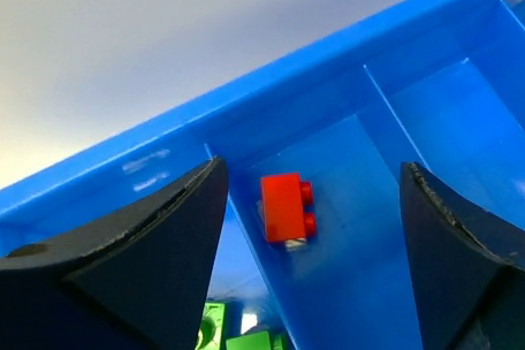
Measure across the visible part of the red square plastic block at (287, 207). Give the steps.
Real size ≈ 3.1 cm
Edge pixels: (283, 174), (291, 239)
Apparent size = sqrt((291 - 283)^2 + (239 - 174)^2) = 65 px
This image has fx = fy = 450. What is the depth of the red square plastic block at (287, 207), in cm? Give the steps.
Depth = focal length * real size / apparent size = 450 * 3.1 / 65 = 21.5 cm
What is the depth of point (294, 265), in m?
0.24
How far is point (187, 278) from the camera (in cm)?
11.1
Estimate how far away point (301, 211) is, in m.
0.22
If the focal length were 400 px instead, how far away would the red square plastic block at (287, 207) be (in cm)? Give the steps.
Depth = focal length * real size / apparent size = 400 * 3.1 / 65 = 19.1 cm
